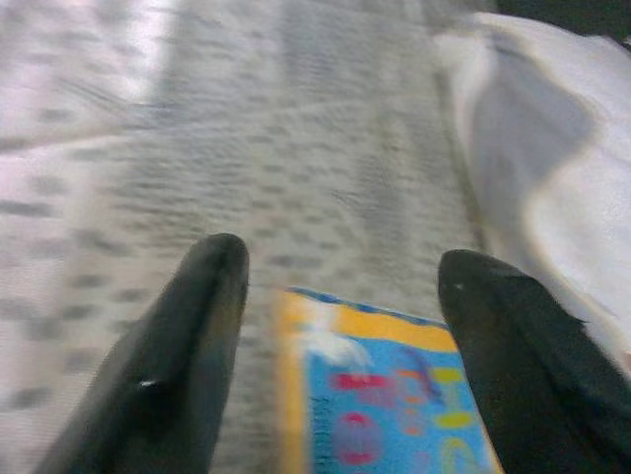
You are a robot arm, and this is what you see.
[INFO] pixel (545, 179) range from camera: 355 mm
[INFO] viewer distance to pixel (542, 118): 376 mm
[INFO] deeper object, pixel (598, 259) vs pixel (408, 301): Pixel (598, 259)
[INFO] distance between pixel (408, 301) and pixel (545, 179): 213 mm
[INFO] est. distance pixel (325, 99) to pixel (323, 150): 44 mm
